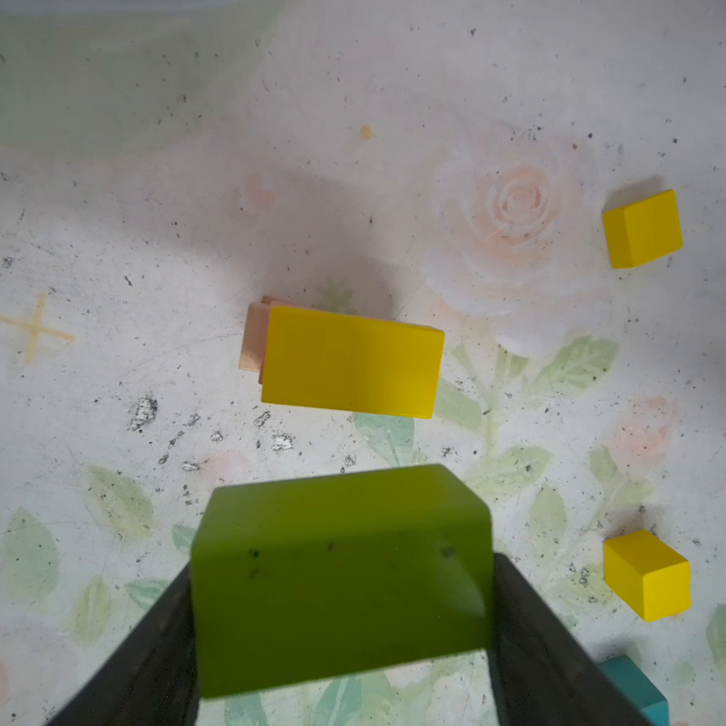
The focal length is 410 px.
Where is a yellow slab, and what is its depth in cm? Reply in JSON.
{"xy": [349, 370], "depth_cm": 13.6}
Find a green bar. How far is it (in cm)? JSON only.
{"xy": [336, 527], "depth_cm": 8.1}
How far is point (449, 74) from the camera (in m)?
0.200
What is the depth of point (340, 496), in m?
0.092
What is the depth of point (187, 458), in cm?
20.9
